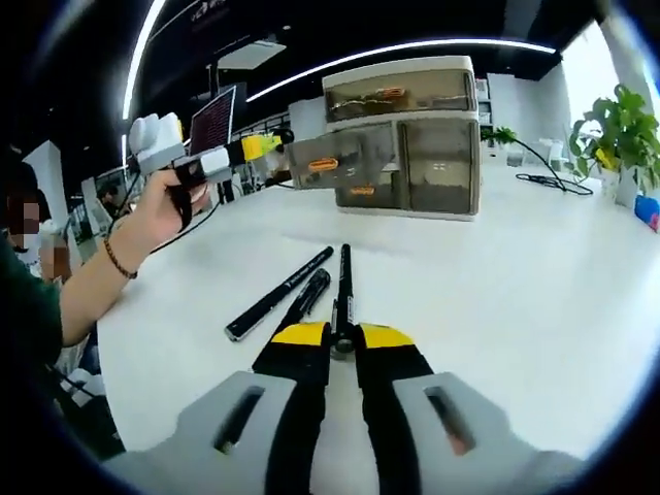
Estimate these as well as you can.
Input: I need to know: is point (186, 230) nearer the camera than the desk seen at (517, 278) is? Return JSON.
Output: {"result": false}
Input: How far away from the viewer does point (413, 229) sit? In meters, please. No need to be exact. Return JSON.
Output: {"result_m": 0.27}
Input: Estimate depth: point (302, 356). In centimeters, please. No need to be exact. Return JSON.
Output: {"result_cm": 7}
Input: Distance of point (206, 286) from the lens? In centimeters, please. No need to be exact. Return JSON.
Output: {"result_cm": 20}
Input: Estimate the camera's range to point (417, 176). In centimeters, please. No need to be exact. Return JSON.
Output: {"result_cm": 28}
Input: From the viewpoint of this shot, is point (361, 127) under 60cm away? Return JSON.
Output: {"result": true}
